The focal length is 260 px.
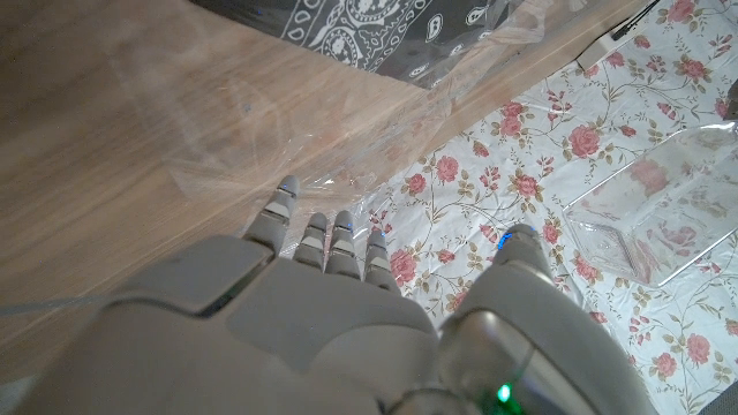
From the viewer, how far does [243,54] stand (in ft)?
0.50

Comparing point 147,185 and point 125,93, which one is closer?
point 125,93

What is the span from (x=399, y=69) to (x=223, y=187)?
0.21m

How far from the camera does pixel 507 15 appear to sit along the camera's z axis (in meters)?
0.29

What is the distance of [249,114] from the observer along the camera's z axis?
19.7cm

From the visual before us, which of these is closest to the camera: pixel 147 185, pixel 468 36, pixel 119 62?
pixel 119 62

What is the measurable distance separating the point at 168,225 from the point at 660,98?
3.754 feet

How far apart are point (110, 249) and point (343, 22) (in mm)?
279

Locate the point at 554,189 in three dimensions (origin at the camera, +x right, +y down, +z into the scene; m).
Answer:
(0.480, -0.066, 0.681)

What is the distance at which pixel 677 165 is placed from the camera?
682 mm

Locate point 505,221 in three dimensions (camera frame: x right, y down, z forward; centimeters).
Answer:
(34.9, 1.3, 67.7)

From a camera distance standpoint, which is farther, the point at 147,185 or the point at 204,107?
the point at 147,185

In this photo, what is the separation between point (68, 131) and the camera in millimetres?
134

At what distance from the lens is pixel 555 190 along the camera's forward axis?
2.233 ft

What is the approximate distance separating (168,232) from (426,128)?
41.2 cm

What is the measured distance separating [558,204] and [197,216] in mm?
789

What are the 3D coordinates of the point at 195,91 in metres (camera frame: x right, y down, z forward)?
(-0.108, -0.070, 0.156)

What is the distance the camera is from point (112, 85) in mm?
128

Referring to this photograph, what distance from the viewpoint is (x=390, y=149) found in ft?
1.52

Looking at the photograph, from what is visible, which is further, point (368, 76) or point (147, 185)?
point (368, 76)

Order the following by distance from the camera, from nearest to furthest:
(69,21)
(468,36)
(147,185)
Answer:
(69,21) < (147,185) < (468,36)

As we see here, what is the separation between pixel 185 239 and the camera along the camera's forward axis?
30.6 cm

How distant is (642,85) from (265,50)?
1.02m
